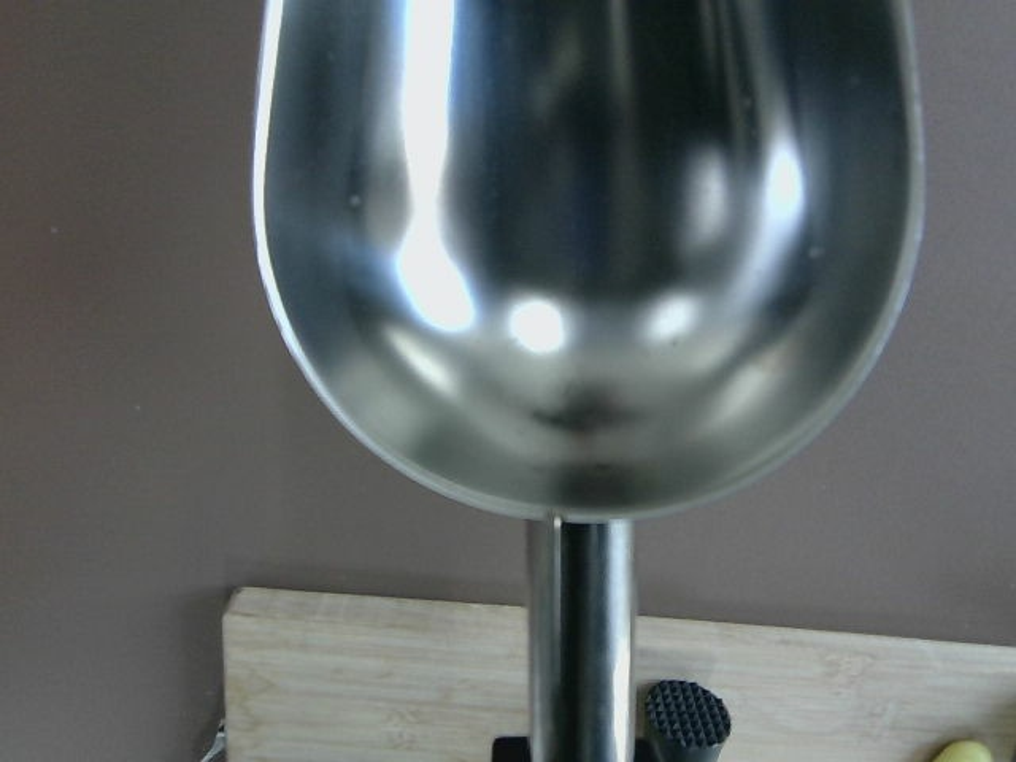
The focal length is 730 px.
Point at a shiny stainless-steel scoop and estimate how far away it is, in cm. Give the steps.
Location: (588, 246)
Edge pixels: (310, 381), (859, 381)
Size in pixels = 859 - 310 = 549 px
Real size ~ 8.5 cm
Depth = focal length * real size / size in pixels = 730 * 8.5 / 549 = 11.3 cm
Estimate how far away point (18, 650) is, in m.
0.312
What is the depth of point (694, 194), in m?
0.123
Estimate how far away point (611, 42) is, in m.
0.119
